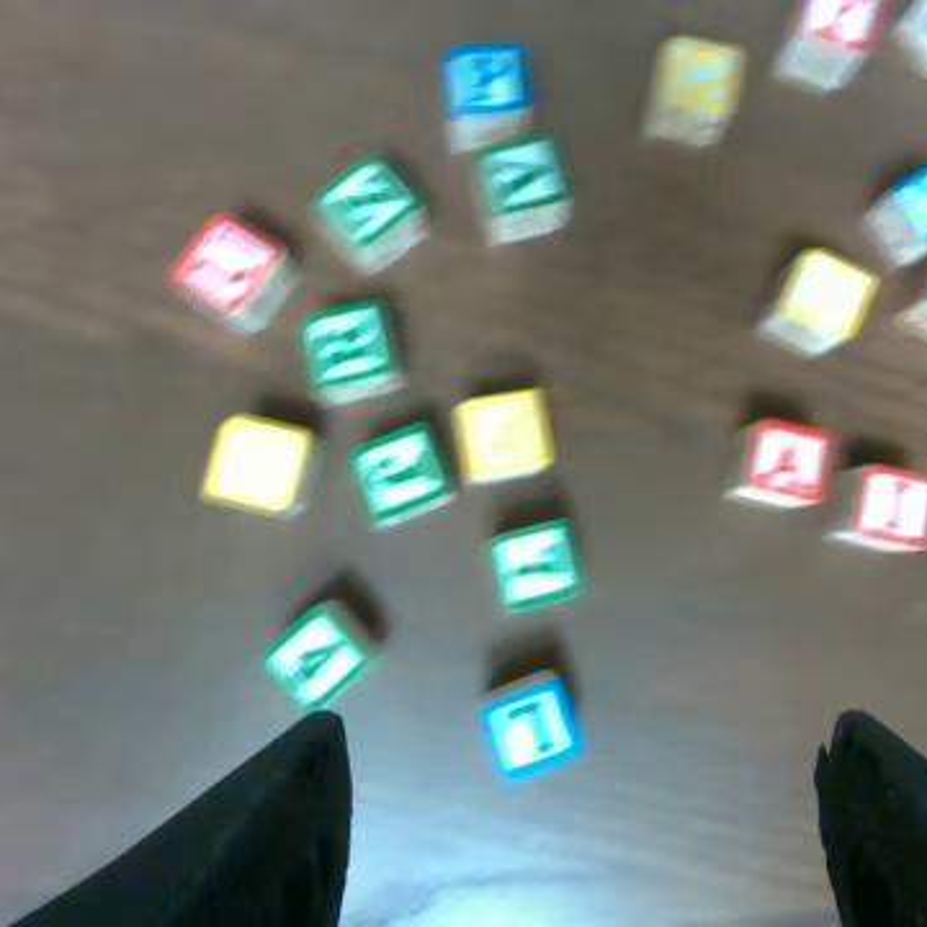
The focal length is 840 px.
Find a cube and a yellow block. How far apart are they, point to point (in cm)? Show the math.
Cube: pixel (233, 274), depth ~ 31.8 cm
Yellow block: pixel (261, 449), depth ~ 31.2 cm
Difference across the image ~ 6.8 cm
Depth difference = 31.8 - 31.2 = 0.6 cm
Total distance = sqrt(difference across the image**2 + depth difference**2) = sqrt(6.8**2 + 0.6**2) = 6.8 cm
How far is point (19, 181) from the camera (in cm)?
34.3
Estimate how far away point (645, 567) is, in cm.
35.2
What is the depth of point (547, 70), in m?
0.37
